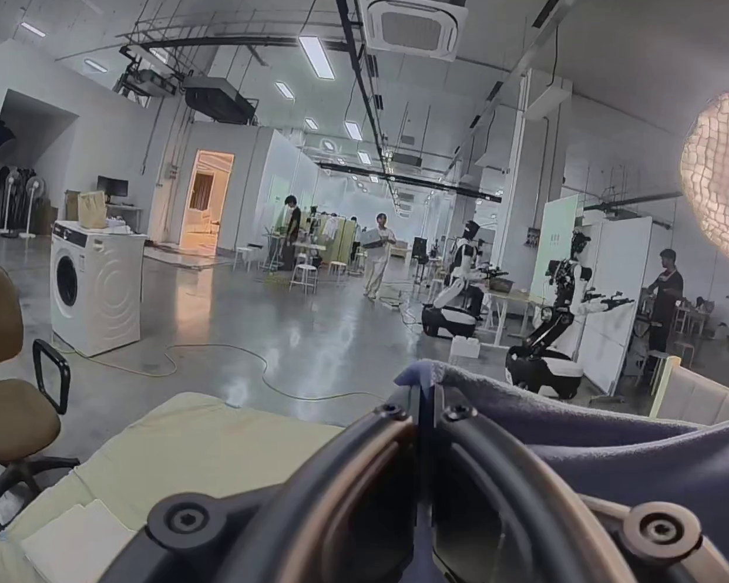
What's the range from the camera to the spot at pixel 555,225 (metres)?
Roughly 3.80m.
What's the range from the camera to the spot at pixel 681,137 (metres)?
Roughly 4.64m.
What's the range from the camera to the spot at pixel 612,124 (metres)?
Roughly 5.18m.
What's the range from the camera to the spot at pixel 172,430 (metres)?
Roughly 0.90m.
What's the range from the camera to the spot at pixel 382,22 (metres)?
Roughly 2.50m.
